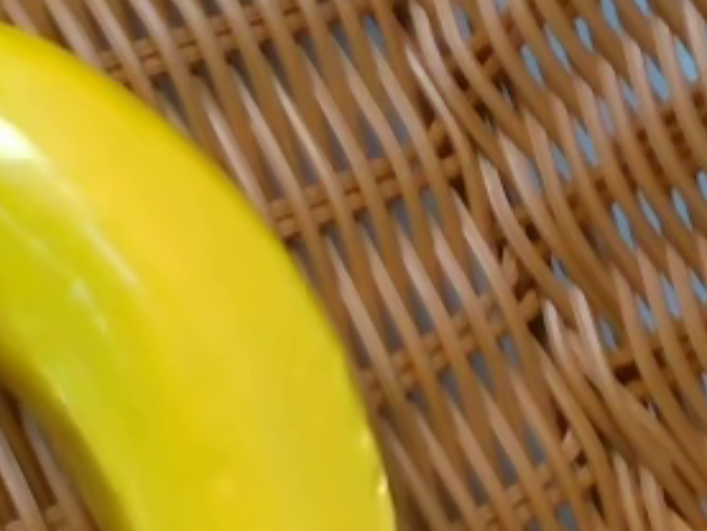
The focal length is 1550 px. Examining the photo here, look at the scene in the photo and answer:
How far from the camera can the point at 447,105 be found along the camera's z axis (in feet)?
0.756

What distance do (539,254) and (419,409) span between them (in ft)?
0.096

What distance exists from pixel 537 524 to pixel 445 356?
29 mm

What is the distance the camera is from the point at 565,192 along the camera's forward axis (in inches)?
8.85

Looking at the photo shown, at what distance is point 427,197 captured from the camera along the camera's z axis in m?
0.231

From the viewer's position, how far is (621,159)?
220 mm

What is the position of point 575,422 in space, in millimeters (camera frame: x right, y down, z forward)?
(33, 23, 229)

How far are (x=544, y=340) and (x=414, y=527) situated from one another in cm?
3.5

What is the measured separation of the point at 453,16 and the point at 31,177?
0.079 meters

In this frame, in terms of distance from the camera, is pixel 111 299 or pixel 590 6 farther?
pixel 590 6

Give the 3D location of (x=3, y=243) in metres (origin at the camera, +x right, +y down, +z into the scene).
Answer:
(-0.039, -0.002, 0.174)

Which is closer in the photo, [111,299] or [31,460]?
[111,299]

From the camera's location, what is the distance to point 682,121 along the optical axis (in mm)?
210

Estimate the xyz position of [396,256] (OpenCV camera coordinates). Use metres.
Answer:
(0.006, -0.001, 0.226)

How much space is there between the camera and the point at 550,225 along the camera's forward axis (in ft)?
0.746

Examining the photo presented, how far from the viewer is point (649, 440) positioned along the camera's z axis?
22.6cm

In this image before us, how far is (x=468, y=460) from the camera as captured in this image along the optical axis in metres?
0.226

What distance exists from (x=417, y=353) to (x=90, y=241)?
6.7 centimetres

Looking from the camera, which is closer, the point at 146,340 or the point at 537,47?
the point at 146,340

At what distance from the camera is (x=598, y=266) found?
22.5 centimetres
